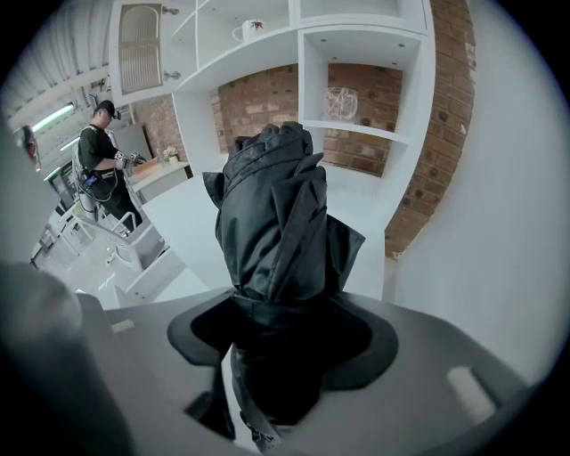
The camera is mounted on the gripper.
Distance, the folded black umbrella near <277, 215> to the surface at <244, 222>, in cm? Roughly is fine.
2 centimeters
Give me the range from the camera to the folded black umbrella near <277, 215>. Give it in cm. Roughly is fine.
8 centimeters
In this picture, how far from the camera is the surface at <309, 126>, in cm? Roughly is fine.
33 centimeters
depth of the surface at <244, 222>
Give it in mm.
88 millimeters
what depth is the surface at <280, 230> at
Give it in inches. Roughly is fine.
3 inches
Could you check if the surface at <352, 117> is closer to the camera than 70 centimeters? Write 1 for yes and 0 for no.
1
